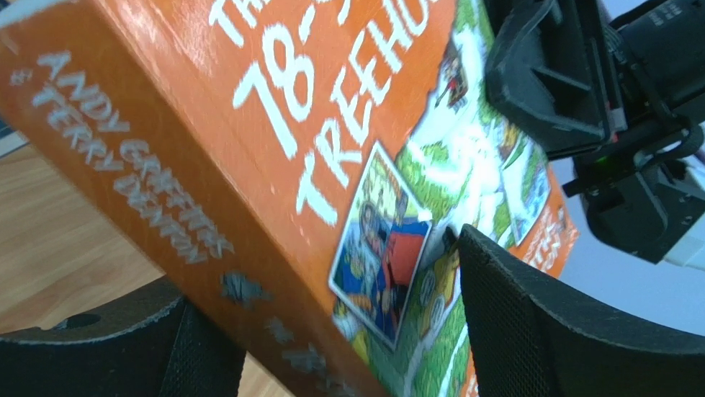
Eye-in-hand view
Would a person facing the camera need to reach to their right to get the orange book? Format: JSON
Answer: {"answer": "yes"}
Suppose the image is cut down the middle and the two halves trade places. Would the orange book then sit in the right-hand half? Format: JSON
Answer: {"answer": "yes"}
